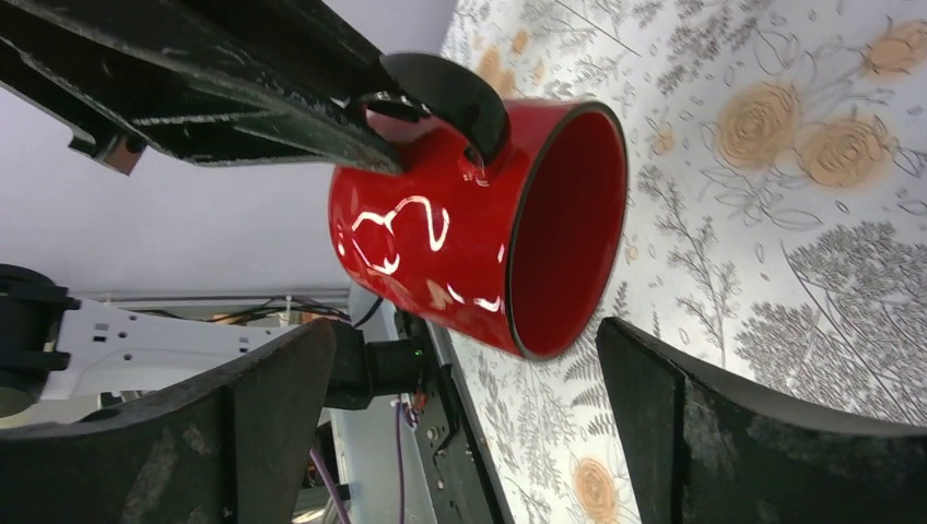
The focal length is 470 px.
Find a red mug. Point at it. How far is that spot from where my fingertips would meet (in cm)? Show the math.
Where the fingertips would meet: pixel (465, 325), depth ≈ 14.9 cm
Red mug: pixel (481, 245), depth ≈ 12.7 cm
Forward = object depth − fingertip depth = 12.7 − 14.9 = -2.2 cm
Right of the fingertips ≈ 0.4 cm
Down from the fingertips ≈ -2.4 cm
Total distance = √(forward² + right² + down²) = √((-2.2)² + 0.4² + (-2.4)²) = 3.3 cm
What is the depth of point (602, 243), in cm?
17.5
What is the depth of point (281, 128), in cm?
13.7
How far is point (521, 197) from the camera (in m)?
0.119
